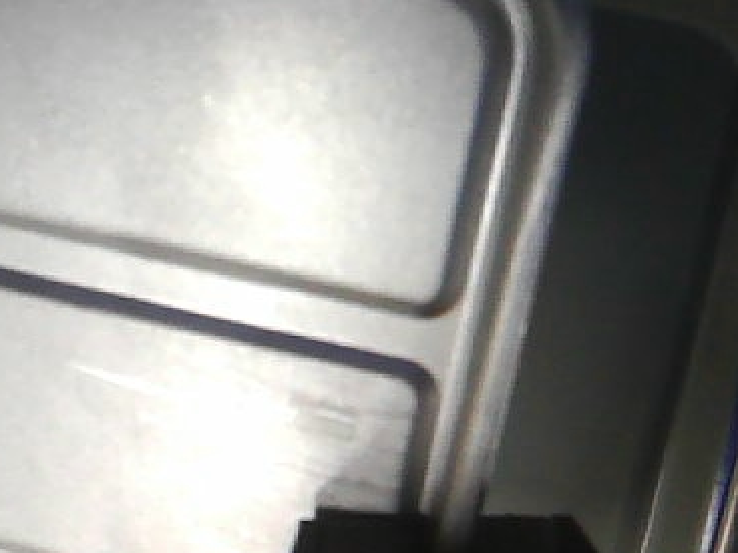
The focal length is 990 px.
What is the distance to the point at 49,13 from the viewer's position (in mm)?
116

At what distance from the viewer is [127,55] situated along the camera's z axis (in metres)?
0.116

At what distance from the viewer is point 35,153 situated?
0.392 feet

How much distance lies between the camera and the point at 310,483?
12.0 cm

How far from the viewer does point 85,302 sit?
122mm

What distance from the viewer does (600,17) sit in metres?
0.208

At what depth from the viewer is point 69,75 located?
0.117 metres

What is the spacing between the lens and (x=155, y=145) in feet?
0.385

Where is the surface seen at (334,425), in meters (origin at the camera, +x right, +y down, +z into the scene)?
(-0.004, 0.018, 0.117)

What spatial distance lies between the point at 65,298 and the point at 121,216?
0.041ft

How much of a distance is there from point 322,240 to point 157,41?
0.029 meters

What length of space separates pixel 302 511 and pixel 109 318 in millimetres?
33

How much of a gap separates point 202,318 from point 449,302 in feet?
0.099

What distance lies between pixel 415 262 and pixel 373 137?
15 mm

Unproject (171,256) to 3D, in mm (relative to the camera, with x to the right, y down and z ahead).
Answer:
(-23, -2, 119)

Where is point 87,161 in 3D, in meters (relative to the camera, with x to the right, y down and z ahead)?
(-0.032, -0.013, 0.118)

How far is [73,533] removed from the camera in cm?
12.8
